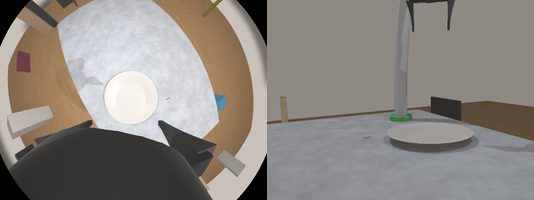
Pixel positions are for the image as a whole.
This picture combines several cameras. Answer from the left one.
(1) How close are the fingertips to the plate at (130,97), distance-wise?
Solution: ~297 mm
